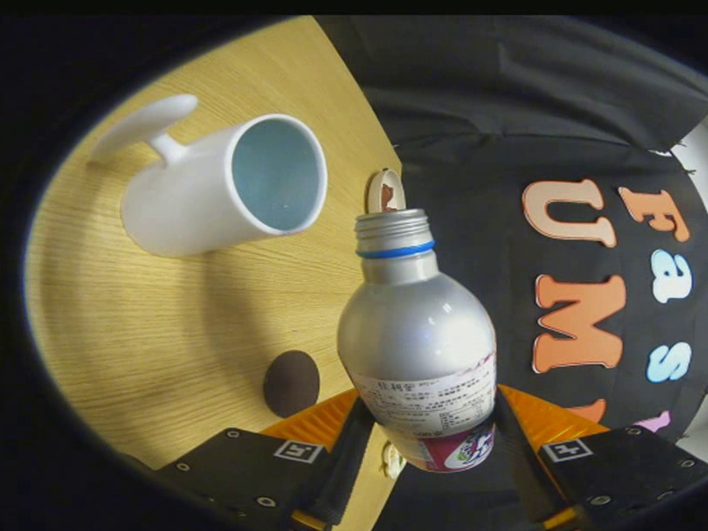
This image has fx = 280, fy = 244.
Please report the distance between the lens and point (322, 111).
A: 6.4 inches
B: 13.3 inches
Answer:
B: 13.3 inches
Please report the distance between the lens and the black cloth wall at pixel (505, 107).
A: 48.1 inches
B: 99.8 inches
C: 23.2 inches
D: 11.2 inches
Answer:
C: 23.2 inches
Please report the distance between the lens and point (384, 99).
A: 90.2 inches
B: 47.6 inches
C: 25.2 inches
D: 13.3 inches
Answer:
C: 25.2 inches
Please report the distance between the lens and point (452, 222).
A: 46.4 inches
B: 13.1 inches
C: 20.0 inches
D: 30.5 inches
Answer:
D: 30.5 inches
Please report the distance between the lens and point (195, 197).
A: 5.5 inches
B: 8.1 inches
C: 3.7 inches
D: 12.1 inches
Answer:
C: 3.7 inches
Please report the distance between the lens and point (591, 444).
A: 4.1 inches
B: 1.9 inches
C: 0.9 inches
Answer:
B: 1.9 inches
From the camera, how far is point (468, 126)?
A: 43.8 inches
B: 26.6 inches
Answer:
B: 26.6 inches
